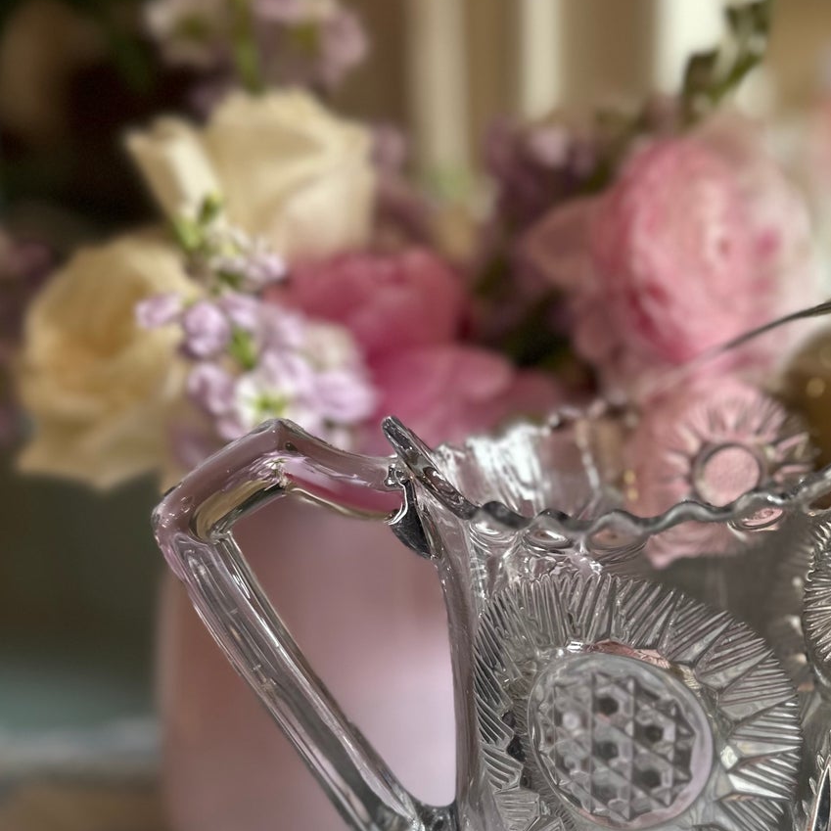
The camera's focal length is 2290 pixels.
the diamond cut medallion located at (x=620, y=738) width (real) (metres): 0.04
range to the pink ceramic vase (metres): 0.61
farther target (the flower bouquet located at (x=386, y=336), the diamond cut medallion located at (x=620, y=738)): flower bouquet
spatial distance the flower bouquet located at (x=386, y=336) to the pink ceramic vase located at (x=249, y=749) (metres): 0.12
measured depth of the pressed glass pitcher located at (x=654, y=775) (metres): 0.45
